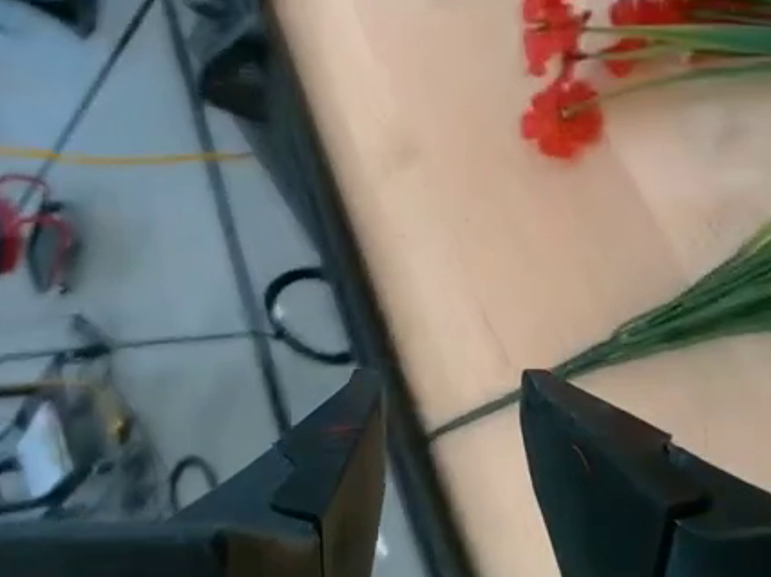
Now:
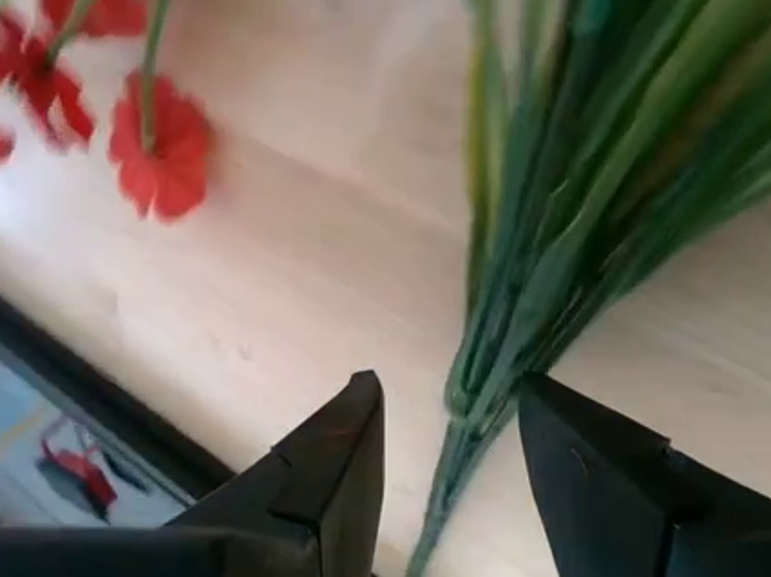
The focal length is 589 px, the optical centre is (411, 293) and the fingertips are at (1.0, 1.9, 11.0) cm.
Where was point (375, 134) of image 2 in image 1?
[688, 200]
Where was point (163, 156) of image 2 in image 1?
[567, 126]
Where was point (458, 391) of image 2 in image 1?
[642, 323]
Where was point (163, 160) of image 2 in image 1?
[564, 126]
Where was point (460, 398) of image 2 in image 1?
[640, 327]
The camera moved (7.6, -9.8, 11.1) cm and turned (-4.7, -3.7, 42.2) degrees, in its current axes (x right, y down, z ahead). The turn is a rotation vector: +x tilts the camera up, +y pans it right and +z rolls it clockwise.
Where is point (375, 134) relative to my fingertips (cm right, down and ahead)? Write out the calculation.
In image 1: (688, 200)
Lens distortion: small
Corrected for the turn = (688, 200) rotated by (4.7, 3.7, -42.2) degrees = (580, -36)
Disparity in x = 580 − 375 = 205 px
Pixels from centre = 580 − 411 = 169 px
Depth = (focal length × move right − pixels from centre × move ahead) / disparity = (589 × 7.6 − 169 × 11.1) / 205 = (4476.4 − 1875.9) / 205 = 2600.5 / 205 = 12.7 cm
Right of the camera = (x − centre x) × depth / focal length = (375 − 411) × 12.7 / 589 = -0.8 cm
Down from the camera = (y − centre y) × depth / focal length = (134 − 293) × 12.7 / 589 = -3.4 cm
From the fingertips = (right, down, depth) − fingertips = (-0.8, -3.4, 12.7) − (1.0, 1.9, 11.0) = (-1.8, -5.3, 1.7) cm
If I closed now, would that point be between the fingertips? no
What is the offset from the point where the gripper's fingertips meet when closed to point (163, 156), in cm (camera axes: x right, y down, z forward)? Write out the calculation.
In image 1: (567, 126)
Lens distortion: small
Corrected for the turn = (567, 126) rotated by (4.7, 3.7, -42.2) degrees = (432, -5)
Disparity in x = 432 − 163 = 269 px
Pixels from centre = 432 − 411 = 21 px
Depth = (focal length × move right − pixels from centre × move ahead) / disparity = (589 × 7.6 − 21 × 11.1) / 269 = (4476.4 − 233.1) / 269 = 4243.3 / 269 = 15.8 cm
Right of the camera = (x − centre x) × depth / focal length = (163 − 411) × 15.8 / 589 = -6.7 cm
Down from the camera = (y − centre y) × depth / focal length = (156 − 293) × 15.8 / 589 = -3.7 cm
From the fingertips = (right, down, depth) − fingertips = (-6.7, -3.7, 15.8) − (1.0, 1.9, 11.0) = (-7.7, -5.6, 4.8) cm
If I closed now, would that point be between the fingertips? no
